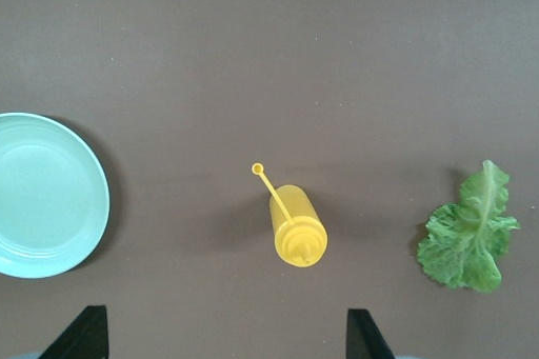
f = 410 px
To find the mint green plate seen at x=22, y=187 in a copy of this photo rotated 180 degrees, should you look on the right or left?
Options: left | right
right
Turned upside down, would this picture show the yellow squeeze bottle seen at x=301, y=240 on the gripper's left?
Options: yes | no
yes
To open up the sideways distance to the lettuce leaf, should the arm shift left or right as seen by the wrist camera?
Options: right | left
left
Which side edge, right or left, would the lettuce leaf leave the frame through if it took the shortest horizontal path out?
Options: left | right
right
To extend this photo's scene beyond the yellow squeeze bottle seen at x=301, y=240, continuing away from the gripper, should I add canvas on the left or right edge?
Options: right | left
right
